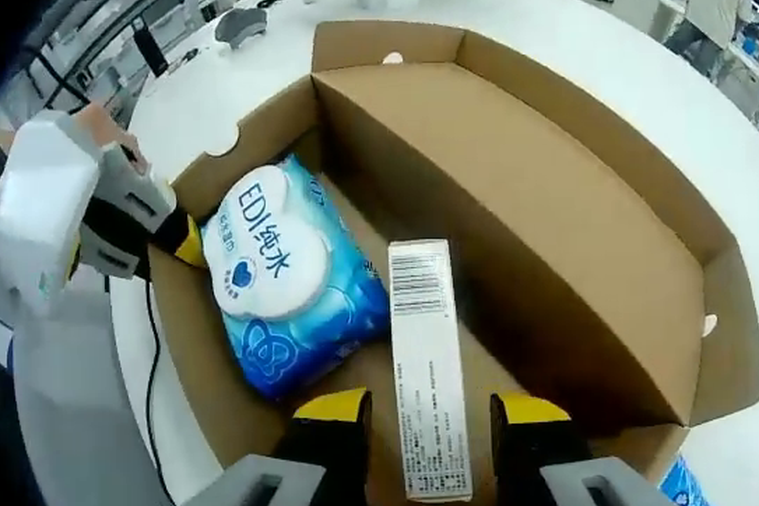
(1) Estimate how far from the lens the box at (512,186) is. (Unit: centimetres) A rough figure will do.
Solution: 13 centimetres
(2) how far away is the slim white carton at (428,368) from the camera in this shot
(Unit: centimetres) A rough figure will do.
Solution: 11 centimetres
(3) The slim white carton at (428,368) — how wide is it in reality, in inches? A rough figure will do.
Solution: 1 inch
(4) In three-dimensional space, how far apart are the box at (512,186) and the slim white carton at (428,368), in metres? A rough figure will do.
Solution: 0.09 metres
